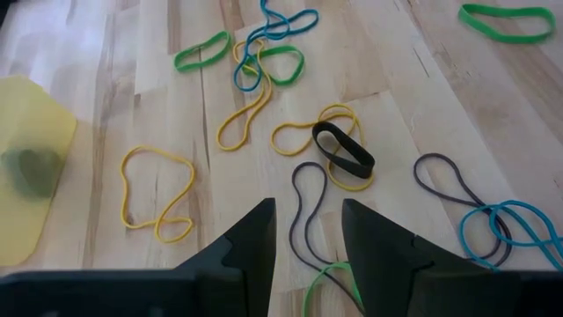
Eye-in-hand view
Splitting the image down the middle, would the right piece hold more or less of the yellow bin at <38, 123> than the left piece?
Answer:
less
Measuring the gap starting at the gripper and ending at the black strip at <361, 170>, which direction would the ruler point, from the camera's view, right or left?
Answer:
right
